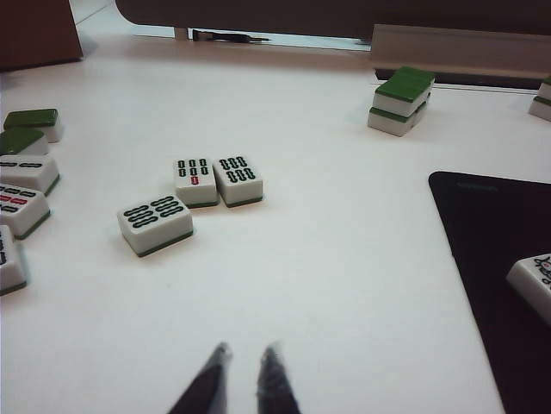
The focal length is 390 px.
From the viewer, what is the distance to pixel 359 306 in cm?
25.2

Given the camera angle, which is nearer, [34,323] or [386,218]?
[34,323]

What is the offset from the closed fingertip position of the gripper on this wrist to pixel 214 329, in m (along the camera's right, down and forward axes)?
(-0.031, 0.034, 0.138)

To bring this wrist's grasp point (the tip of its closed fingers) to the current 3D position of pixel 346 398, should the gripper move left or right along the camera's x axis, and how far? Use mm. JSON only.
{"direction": "right", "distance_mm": 42}

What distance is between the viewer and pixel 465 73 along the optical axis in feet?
2.07

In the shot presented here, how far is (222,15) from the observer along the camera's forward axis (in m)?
0.65

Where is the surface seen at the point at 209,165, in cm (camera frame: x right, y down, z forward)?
(-6.2, -3.6, 33.3)

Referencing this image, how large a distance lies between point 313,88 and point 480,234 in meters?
0.32

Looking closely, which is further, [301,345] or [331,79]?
[331,79]

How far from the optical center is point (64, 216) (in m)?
0.30

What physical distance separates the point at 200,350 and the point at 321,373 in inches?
2.71

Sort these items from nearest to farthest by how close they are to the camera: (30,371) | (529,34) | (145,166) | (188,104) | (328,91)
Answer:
1. (30,371)
2. (145,166)
3. (188,104)
4. (328,91)
5. (529,34)

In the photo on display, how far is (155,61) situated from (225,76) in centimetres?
11.7

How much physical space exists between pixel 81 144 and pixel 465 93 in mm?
499

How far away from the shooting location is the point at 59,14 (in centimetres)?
51.9

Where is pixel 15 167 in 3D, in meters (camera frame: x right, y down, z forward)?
(-0.214, -0.032, 0.314)

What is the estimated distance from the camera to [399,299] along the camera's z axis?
0.846ft

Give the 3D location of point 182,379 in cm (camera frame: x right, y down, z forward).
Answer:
(-5.3, 9.0, 20.7)

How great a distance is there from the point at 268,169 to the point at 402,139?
0.546ft

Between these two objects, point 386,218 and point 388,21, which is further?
point 388,21

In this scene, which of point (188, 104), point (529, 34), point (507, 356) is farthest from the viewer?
point (529, 34)

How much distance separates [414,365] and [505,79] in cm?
55.7

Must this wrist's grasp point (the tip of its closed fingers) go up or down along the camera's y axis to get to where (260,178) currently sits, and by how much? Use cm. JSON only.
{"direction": "up", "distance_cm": 6.2}

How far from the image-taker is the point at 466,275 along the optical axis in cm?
27.6

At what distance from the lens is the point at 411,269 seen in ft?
0.92

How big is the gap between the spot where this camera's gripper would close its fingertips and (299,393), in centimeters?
12.6

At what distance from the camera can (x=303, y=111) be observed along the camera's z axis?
47.9 cm
